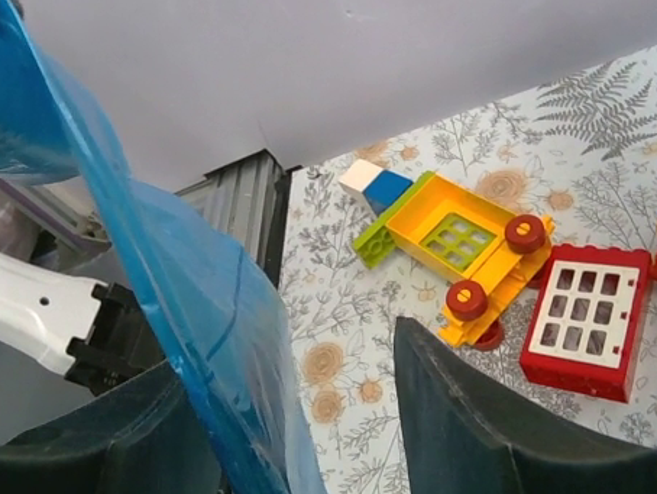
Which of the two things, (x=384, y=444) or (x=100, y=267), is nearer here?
(x=384, y=444)

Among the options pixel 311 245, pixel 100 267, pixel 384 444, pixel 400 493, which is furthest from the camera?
pixel 100 267

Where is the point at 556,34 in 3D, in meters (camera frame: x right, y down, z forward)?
(0.229, -0.213, 0.574)

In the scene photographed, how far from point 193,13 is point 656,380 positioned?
1.682 feet

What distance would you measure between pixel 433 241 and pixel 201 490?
1.324ft

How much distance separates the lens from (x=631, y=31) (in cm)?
56.9

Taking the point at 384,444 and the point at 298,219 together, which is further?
the point at 298,219

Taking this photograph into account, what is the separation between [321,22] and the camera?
0.573 metres

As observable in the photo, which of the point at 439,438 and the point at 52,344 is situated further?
the point at 52,344

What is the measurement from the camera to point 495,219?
45.9 centimetres

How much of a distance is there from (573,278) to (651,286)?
0.174 ft

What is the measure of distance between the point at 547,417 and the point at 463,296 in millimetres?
310

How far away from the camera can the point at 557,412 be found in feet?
1.226

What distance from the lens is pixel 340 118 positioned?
0.665 meters

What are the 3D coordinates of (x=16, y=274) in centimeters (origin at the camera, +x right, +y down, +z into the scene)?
(-22.3, 2.0, 40.1)

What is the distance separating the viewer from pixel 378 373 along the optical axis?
45.5cm

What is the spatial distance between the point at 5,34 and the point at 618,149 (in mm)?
493

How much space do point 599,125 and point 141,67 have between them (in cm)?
46.5

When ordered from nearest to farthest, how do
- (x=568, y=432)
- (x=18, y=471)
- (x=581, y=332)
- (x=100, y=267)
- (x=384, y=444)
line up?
1. (x=18, y=471)
2. (x=568, y=432)
3. (x=581, y=332)
4. (x=384, y=444)
5. (x=100, y=267)

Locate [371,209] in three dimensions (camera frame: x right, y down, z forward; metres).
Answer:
(0.040, -0.035, 0.533)

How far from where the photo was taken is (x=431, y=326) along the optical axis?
457mm

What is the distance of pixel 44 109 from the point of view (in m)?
0.082

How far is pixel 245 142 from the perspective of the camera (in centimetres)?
69.6
